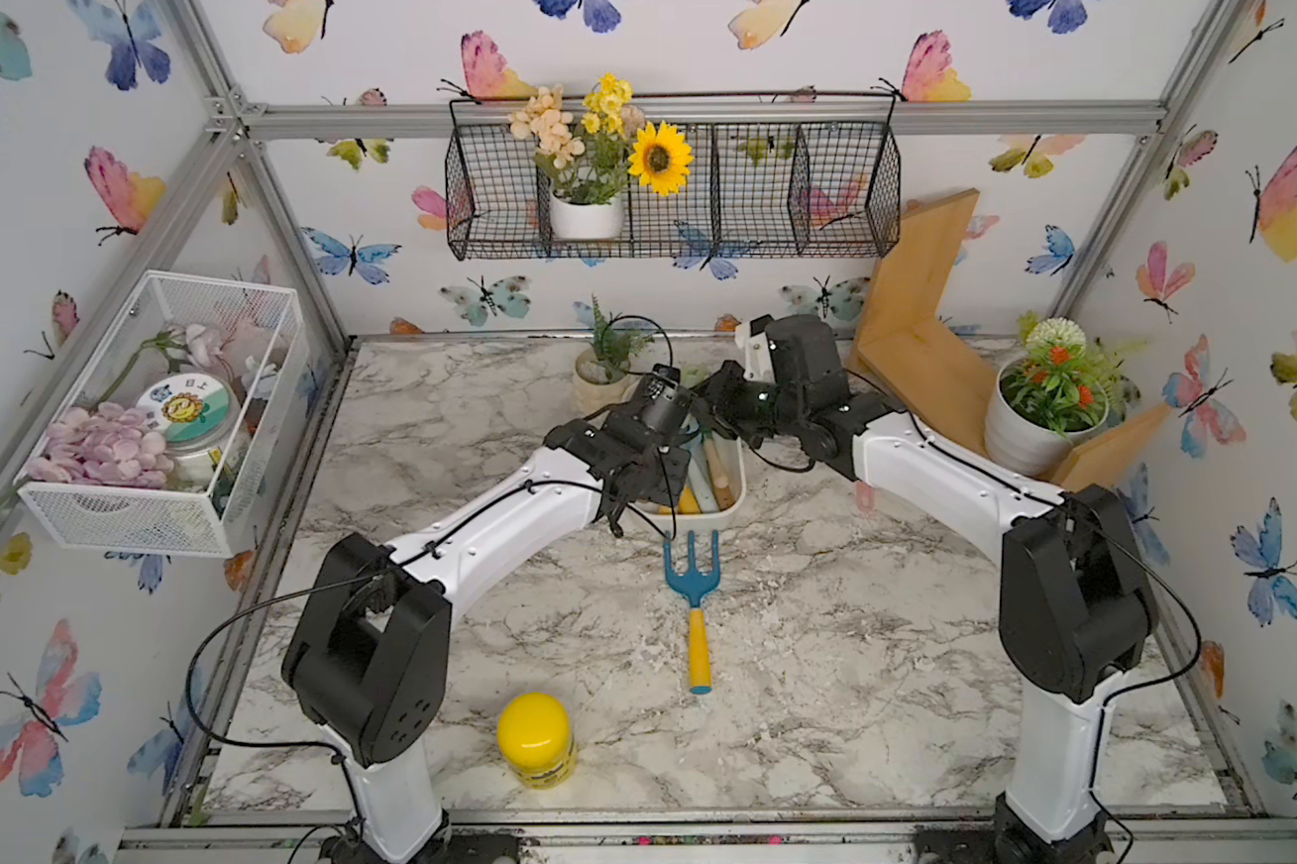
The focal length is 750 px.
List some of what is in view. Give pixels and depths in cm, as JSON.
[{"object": "white pot red flowers", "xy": [1061, 389], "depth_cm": 84.1}, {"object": "wooden zigzag shelf", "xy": [942, 375], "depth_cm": 108.9}, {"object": "white pot with flowers", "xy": [585, 155], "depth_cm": 88.1}]
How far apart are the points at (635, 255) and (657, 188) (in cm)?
14.4
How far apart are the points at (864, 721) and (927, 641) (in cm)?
13.3
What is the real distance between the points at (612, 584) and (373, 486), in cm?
38.0
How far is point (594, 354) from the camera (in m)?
1.099
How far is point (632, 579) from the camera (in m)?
0.964
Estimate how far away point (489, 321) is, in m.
1.250
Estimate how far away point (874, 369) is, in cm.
111.2
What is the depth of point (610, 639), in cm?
91.1
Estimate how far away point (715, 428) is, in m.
0.837
